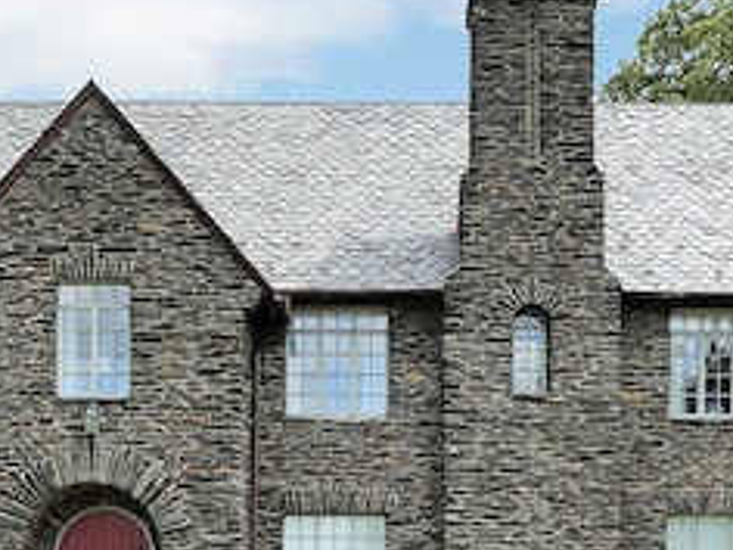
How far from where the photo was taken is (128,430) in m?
26.6

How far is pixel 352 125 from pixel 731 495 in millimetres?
8078

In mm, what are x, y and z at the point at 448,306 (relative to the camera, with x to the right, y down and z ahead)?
(1085, 411, 27444)

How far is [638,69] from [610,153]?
14.6m

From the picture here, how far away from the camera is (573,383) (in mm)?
27396

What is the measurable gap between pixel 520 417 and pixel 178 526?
4.72 metres

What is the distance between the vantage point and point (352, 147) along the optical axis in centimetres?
3088

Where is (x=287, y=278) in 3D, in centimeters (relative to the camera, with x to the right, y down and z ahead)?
(-106, 4, 2784)

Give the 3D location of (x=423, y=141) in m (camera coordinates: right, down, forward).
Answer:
(0.85, -1.98, 31.02)

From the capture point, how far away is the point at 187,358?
2669 cm

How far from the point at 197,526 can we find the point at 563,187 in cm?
656

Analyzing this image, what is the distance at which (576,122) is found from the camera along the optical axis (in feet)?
90.4

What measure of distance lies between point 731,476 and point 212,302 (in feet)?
24.4

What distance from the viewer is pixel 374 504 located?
27.5 meters

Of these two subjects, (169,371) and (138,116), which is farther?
(138,116)

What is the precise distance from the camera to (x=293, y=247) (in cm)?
2848

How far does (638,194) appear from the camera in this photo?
29.9 metres

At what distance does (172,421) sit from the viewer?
26.6 meters

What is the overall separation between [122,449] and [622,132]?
31.6ft

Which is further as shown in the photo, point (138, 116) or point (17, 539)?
point (138, 116)
